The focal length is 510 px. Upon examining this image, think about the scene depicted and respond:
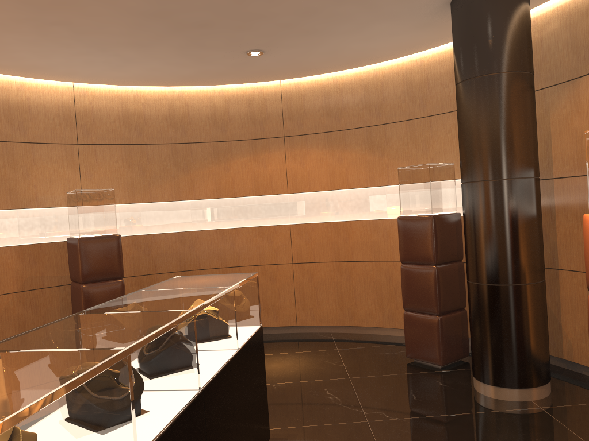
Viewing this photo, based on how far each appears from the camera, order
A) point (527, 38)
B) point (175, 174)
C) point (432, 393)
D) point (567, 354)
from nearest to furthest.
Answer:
1. point (527, 38)
2. point (432, 393)
3. point (567, 354)
4. point (175, 174)

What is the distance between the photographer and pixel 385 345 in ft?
19.4

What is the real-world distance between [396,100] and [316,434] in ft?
12.9

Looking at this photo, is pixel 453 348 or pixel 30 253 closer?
pixel 453 348

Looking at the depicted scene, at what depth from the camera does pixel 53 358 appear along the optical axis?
1623 millimetres

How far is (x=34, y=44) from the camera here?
4.67 m

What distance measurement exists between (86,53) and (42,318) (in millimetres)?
3006

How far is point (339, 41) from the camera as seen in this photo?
516 cm

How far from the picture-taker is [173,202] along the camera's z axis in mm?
6610

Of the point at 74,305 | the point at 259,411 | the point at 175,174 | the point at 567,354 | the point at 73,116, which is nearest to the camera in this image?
the point at 259,411

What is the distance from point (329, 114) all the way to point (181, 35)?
7.74 ft

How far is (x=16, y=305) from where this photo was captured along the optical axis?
18.4ft

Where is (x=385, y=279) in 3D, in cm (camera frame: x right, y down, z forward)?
(112, 73, 626)

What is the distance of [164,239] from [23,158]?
6.14 feet

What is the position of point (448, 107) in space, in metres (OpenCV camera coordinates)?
(1.70, -1.24, 5.62)

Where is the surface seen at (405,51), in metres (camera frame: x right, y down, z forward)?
(1.23, -1.88, 5.65)

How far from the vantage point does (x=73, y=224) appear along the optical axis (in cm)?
550

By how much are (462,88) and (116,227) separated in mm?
3778

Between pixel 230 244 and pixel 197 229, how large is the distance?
18.8 inches

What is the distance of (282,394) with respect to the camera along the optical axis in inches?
180

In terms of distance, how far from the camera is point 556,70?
4534 mm

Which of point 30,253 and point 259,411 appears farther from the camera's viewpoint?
point 30,253

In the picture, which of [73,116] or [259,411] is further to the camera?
[73,116]
